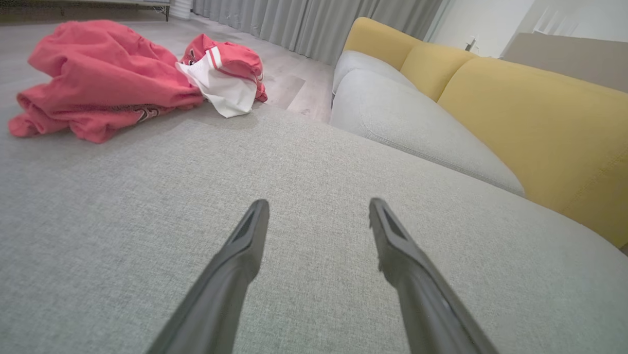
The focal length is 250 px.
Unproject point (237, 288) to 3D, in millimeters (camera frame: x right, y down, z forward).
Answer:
(-22, 32, 70)

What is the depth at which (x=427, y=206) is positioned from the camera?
0.31m

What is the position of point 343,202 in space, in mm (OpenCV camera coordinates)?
(31, 27, 260)

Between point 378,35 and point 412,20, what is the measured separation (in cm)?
107.5

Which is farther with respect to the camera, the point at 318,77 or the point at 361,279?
the point at 318,77

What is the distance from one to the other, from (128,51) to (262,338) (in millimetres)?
334

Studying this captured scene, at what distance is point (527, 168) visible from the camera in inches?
30.62

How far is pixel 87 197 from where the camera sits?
18.0cm

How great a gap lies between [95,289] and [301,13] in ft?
12.64

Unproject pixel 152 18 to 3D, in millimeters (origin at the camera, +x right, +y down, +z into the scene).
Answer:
(-1514, -1485, 2358)

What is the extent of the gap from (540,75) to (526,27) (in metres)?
0.94

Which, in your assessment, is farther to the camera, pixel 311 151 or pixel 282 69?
pixel 282 69

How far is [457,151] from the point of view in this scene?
2.289 feet

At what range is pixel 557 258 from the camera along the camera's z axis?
0.31 m

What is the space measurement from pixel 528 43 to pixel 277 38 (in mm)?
2907

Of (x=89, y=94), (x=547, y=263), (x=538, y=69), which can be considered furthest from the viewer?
(x=538, y=69)

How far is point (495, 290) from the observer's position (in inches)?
8.95

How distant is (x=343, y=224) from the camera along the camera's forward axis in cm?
23.4

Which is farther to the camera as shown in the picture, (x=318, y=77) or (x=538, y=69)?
(x=318, y=77)

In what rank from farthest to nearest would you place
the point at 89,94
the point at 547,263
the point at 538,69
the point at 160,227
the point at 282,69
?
1. the point at 282,69
2. the point at 538,69
3. the point at 547,263
4. the point at 89,94
5. the point at 160,227

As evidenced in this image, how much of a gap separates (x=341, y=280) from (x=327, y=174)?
0.433ft

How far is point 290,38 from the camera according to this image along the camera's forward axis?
3463 mm

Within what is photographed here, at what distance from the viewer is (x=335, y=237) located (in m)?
0.22
